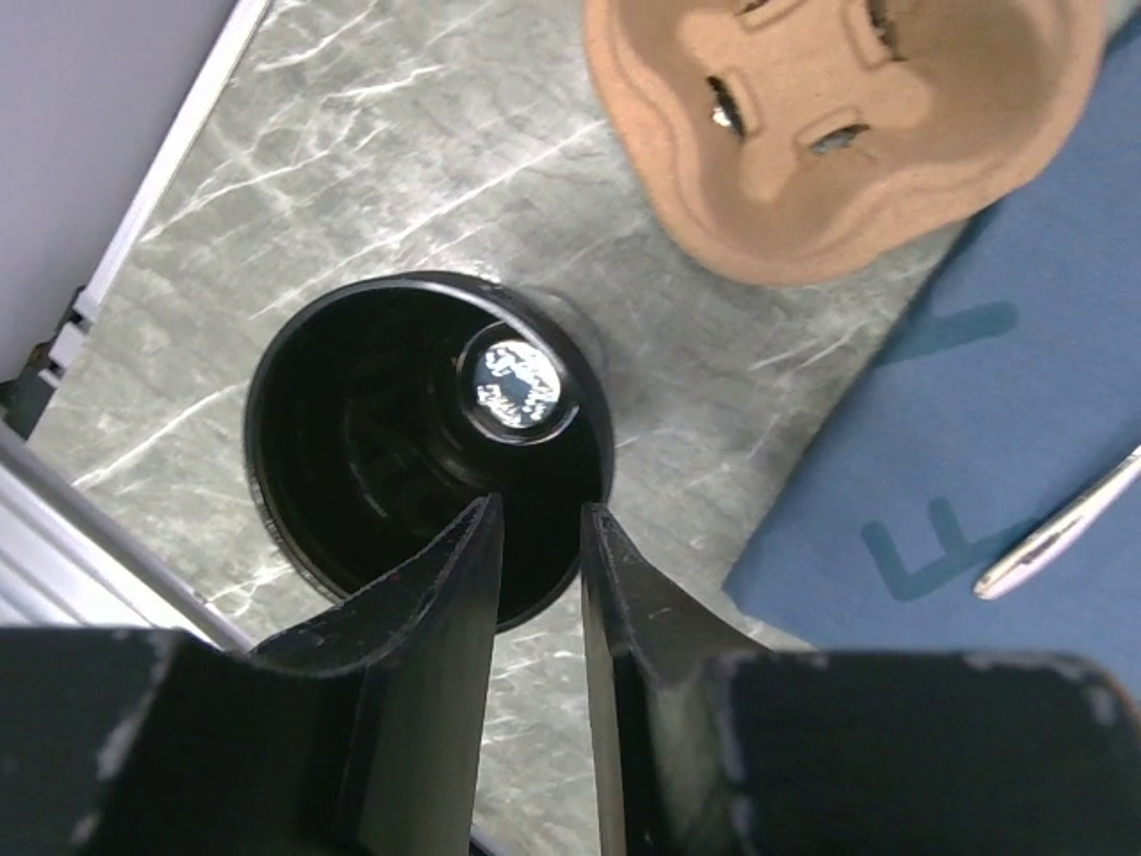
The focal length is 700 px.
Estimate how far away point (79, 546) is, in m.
0.330
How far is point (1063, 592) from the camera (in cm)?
25.0
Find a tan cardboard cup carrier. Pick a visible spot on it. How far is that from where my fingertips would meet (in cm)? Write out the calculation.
Where the fingertips would meet: pixel (540, 515), depth ≈ 14.9 cm
Tan cardboard cup carrier: pixel (803, 134), depth ≈ 20.3 cm
Forward = object depth - fingertip depth = 20.3 - 14.9 = 5.4 cm
Right of the fingertips ≈ 7.5 cm
Down from the fingertips ≈ -10.5 cm
Distance = √(forward² + right² + down²) = √(5.4² + 7.5² + (-10.5)²) = 14.0 cm
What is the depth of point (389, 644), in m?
0.074
